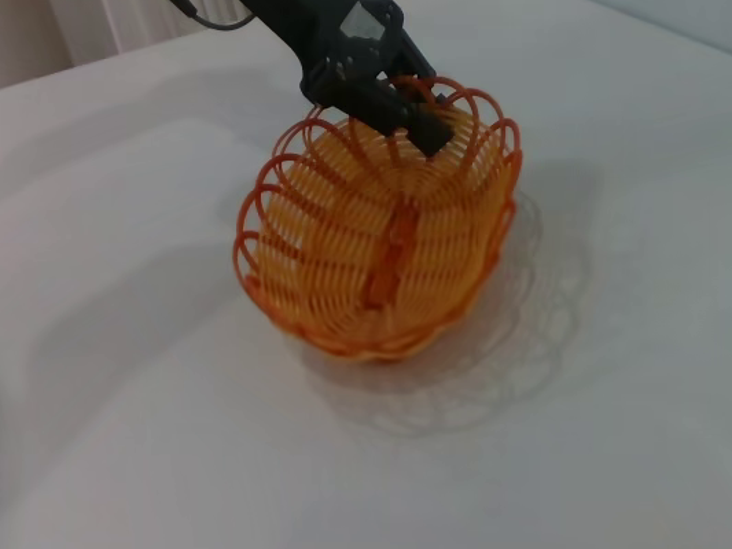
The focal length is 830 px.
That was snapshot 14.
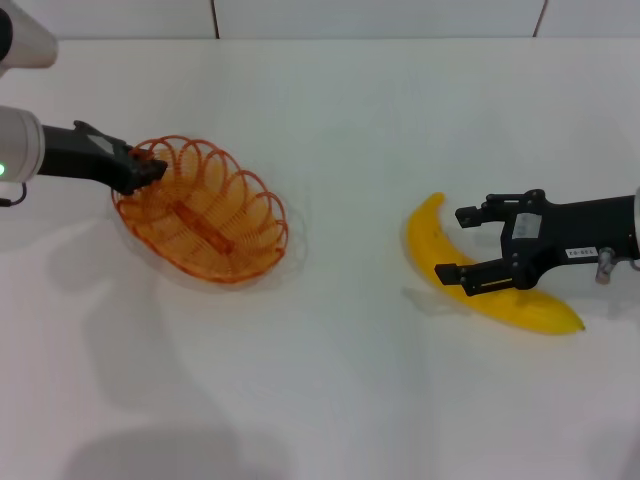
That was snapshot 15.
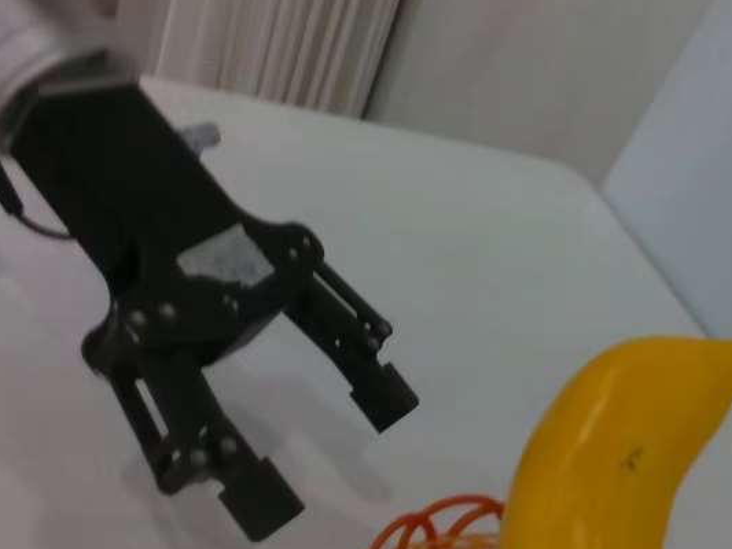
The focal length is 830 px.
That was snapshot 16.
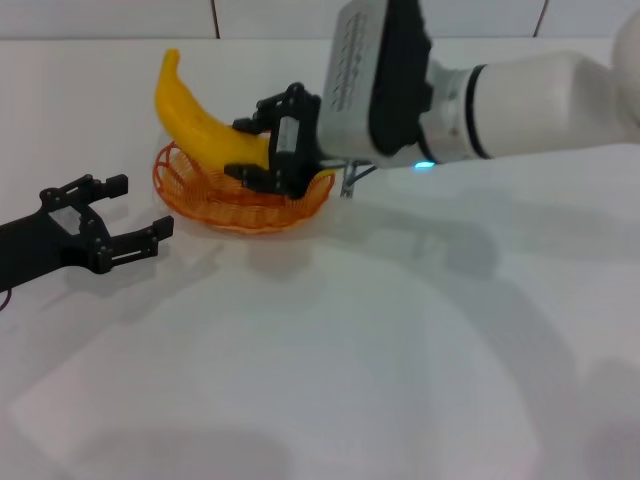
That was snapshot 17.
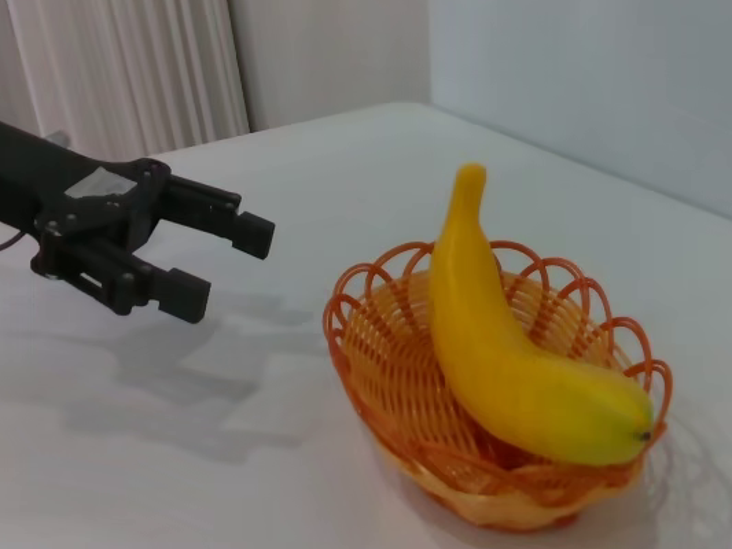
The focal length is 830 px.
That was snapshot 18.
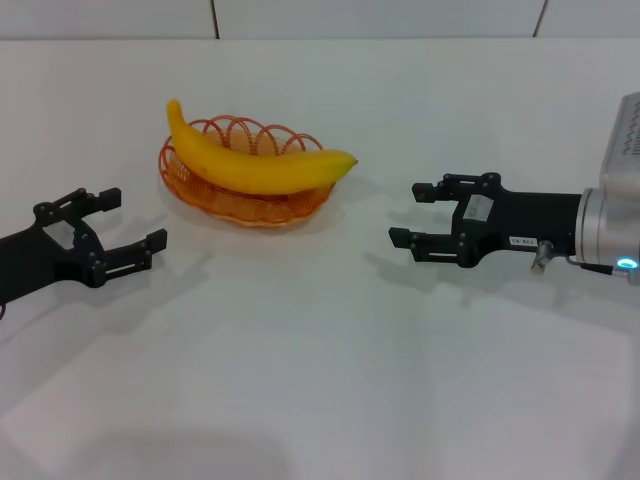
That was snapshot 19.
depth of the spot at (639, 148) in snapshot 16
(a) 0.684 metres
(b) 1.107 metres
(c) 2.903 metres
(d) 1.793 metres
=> a
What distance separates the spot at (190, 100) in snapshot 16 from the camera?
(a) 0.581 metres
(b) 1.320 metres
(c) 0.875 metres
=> a
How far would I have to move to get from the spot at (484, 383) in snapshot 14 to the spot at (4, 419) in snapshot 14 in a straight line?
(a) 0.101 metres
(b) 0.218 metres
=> b
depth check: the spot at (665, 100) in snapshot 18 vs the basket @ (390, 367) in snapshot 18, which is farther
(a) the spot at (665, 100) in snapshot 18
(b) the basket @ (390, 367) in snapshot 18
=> a
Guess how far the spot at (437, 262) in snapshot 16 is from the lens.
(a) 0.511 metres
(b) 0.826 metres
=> a
